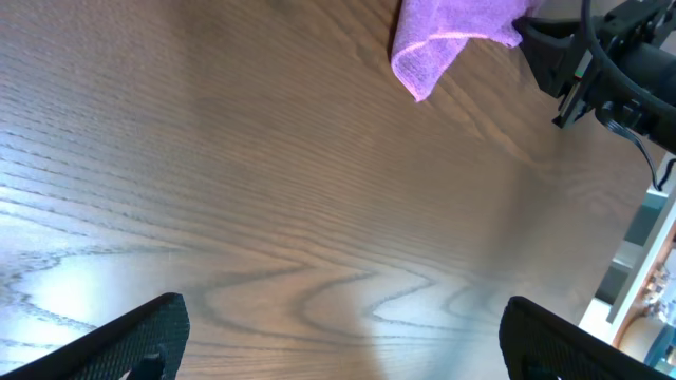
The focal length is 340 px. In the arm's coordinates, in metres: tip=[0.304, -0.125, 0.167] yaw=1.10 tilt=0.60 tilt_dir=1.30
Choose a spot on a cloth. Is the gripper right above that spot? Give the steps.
Cloth: pixel (439, 22)
Going straight down, the gripper lands at: (194, 164)
Gap right in the image ≈ 0.199 m
Gap up in the image ≈ 0.101 m
Image right, in the arm's axes = (cos(yaw), sin(yaw)) = (cos(1.10), sin(1.10)) = (0.454, 0.891)
Image up, in the arm's axes = (-sin(yaw), cos(yaw)) = (-0.891, 0.454)
Move = gap right × image right + gap up × image up = 0.199 × (0.454, 0.891) + 0.101 × (-0.891, 0.454) = (0.000, 0.223) m
Goal = tip + move = (0.304, -0.125) + (0.000, 0.223) = (0.304, 0.098) m
Length of the move = √(0.000² + 0.223²) = 0.223 m
Lined up (within 0.02 m)? 0.223 ≥ 0.02, so no
